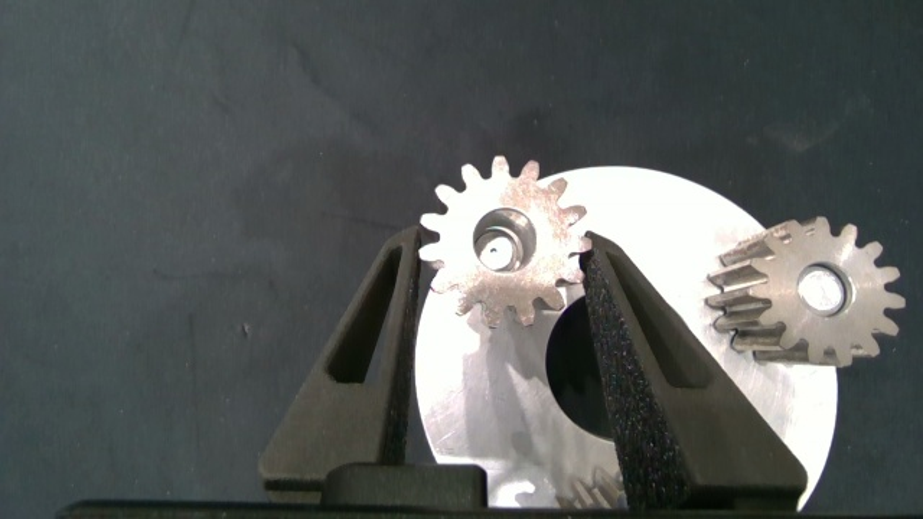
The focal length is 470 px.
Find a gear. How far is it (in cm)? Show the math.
Location: (498, 208)
Edge pixels: (434, 242), (589, 242)
Size in the image = 589 - 434 = 155 px
True size ~ 3.6 cm
Depth = focal length * true size / size in the image = 470 * 3.6 / 155 = 10.9 cm
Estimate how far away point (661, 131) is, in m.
0.178
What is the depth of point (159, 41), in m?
0.195
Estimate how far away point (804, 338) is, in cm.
12.5
